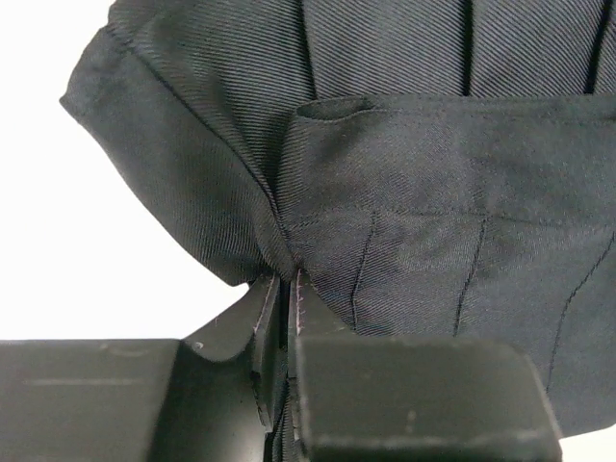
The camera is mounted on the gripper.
I'd like the distance from the camera to the surface at x=166, y=263.
[1] 5.6 inches [2] 10.8 inches
Answer:
[1]
How do the surface at x=373, y=318 and the clothing at x=385, y=173 compare, which is closer to the camera?
[1] the surface at x=373, y=318 [2] the clothing at x=385, y=173
Answer:
[2]
Find the distance between the surface at x=91, y=249 and the camera.
[1] 5.3 inches [2] 1.2 inches [3] 2.5 inches
Answer:
[1]
How far is the surface at x=612, y=335 from where the picture was taken?
[1] 1.3 inches [2] 7.1 inches [3] 4.0 inches [4] 2.2 inches
Answer:
[2]
